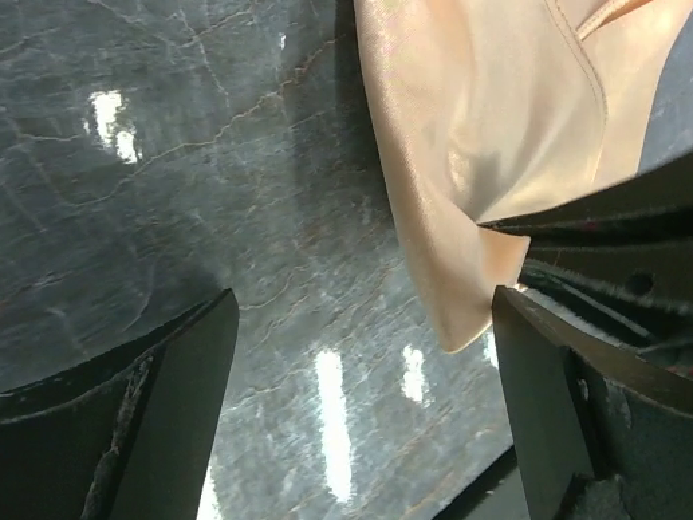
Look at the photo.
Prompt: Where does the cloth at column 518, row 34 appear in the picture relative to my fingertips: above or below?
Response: above

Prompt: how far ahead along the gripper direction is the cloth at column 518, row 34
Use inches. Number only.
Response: 4.7

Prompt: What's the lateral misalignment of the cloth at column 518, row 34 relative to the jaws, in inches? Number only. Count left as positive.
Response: -2.5

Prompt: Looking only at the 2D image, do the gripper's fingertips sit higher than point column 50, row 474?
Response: yes

